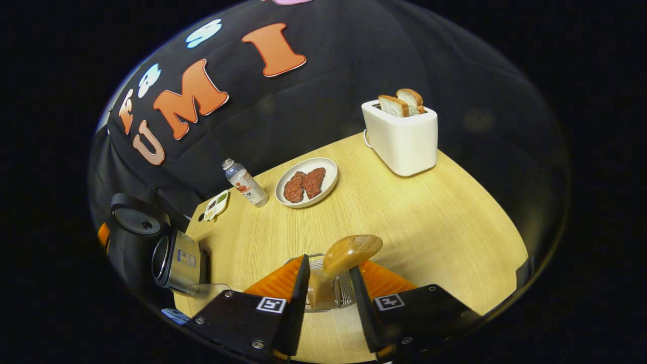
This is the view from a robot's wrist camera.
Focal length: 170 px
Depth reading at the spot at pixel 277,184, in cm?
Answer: 47.3
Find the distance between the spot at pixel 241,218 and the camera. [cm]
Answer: 46.7
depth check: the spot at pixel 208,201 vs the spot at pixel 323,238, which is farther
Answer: spot at pixel 208,201
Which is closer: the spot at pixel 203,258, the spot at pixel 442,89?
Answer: spot at pixel 203,258
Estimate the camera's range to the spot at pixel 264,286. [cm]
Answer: 8.6
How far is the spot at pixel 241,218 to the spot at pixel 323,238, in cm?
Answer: 30.9
